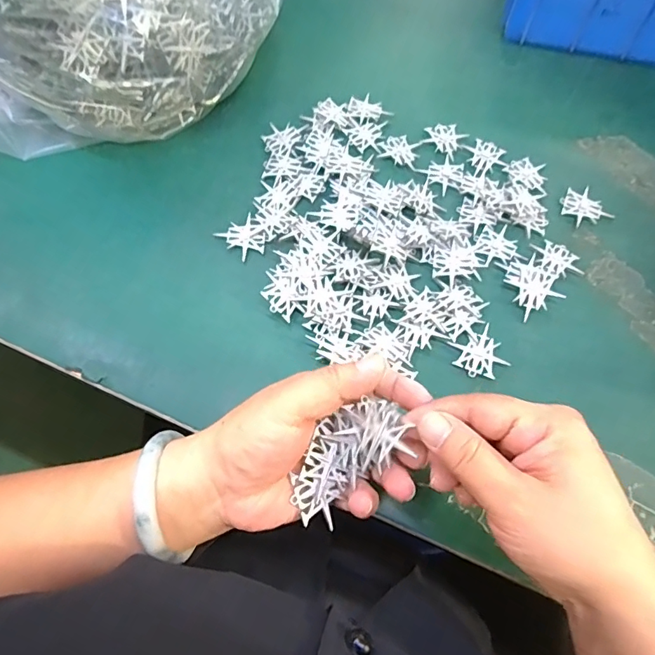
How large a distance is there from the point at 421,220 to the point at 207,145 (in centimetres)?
19.4

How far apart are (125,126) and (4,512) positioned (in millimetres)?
289

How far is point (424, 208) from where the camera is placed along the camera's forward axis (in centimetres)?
36.7

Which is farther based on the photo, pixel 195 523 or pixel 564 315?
pixel 564 315

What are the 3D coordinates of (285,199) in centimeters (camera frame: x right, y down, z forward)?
(-3.3, -10.1, 37.3)

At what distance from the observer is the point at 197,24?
13.20 inches

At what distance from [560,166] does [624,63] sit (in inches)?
5.72

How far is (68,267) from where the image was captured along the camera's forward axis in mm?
349

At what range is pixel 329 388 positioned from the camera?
8.82 inches

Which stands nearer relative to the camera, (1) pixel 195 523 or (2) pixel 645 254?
(1) pixel 195 523

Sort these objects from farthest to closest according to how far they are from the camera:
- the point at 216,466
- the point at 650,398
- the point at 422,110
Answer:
the point at 422,110
the point at 650,398
the point at 216,466

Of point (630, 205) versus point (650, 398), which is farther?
point (630, 205)

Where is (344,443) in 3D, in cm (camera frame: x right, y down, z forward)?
(0.9, 6.3, 25.7)

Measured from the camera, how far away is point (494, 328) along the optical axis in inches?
13.18

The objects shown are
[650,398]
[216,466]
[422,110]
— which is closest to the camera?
[216,466]

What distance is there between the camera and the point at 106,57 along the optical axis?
319 millimetres

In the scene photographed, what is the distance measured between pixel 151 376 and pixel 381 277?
0.174 m

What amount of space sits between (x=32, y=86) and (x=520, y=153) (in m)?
0.388

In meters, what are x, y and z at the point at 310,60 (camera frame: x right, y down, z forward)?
(-0.016, -0.249, 0.441)

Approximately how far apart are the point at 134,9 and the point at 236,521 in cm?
32.9

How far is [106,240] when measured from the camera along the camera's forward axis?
0.361 m

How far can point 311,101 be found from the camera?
41.8cm

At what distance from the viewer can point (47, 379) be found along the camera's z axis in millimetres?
1032
